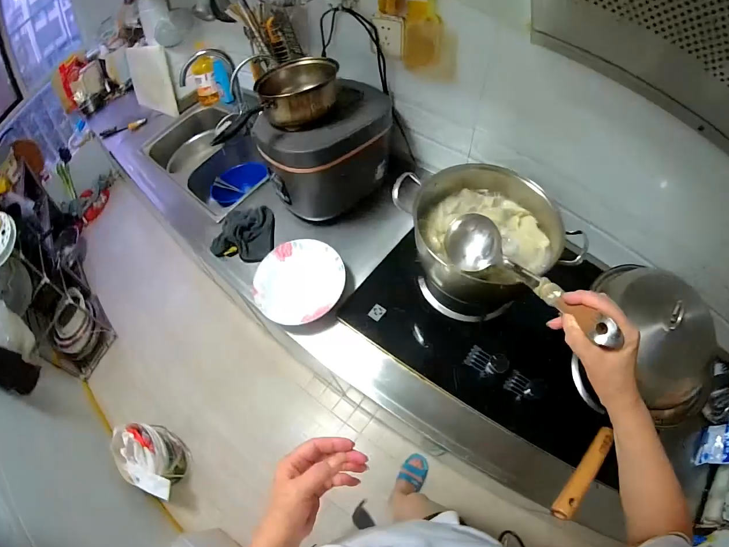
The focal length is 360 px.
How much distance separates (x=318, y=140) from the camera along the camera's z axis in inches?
27.36

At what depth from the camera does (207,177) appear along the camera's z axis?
1.151m

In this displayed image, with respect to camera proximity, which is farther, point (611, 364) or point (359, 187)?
point (359, 187)

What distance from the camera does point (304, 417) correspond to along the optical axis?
139.5 centimetres

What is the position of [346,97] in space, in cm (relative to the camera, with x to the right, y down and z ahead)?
(-5.4, -37.7, 70.2)

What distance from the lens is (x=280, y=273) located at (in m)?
0.759

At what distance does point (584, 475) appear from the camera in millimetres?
362

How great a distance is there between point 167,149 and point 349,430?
1802 millimetres

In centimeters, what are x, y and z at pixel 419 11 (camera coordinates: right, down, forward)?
(7.7, -51.6, 55.4)

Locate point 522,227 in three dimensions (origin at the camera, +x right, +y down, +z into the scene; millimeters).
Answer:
(305, -94, 644)

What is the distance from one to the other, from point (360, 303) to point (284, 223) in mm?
305

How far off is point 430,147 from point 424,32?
0.298 meters

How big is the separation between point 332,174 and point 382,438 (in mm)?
973

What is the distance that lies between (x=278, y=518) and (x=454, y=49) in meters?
0.809

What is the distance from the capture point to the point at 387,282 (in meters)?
0.821

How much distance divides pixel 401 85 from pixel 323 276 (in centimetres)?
47.0

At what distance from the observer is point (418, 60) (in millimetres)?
662

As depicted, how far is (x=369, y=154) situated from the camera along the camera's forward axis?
84.6cm

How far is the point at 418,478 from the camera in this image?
3.717 feet
